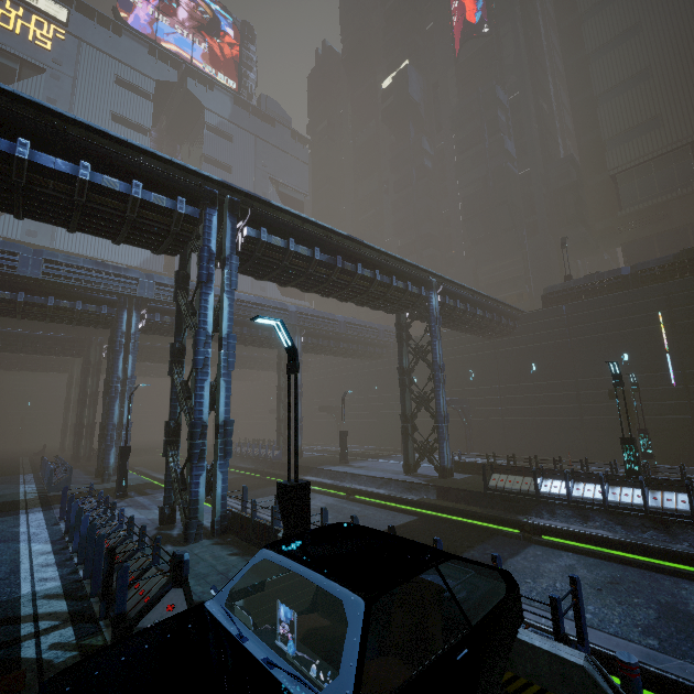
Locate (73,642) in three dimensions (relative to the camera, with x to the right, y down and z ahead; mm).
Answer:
(-4738, 5124, 6090)

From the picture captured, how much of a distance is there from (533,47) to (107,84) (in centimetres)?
6092

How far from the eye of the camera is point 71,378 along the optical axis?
4494 cm

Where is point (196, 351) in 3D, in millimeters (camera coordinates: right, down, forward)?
(-4967, 167, 11658)

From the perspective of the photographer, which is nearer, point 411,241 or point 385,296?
point 385,296

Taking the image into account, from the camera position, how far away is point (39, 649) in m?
5.94

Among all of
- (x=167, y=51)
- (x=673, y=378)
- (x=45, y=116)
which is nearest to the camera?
(x=45, y=116)

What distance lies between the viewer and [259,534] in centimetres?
1028

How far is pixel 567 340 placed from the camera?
27.6m

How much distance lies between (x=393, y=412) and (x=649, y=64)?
46.8m

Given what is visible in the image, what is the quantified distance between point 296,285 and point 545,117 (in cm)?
5317

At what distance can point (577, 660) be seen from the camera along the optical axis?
13.5 feet

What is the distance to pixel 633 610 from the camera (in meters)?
8.50

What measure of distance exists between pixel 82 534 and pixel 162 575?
4.29m

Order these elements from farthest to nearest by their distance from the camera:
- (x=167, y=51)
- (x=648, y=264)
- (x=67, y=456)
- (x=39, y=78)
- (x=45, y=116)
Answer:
(x=167, y=51) → (x=39, y=78) → (x=67, y=456) → (x=648, y=264) → (x=45, y=116)

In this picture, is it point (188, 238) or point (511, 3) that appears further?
point (511, 3)

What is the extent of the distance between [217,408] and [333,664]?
1024cm

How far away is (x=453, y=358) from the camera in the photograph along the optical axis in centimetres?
3490

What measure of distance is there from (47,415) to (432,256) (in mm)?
73709

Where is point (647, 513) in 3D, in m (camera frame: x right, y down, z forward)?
(10.47, 5.82, 12.26)

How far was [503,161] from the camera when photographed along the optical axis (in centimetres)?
4601

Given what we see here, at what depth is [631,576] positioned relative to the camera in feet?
33.5

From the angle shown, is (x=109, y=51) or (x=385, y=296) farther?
(x=109, y=51)
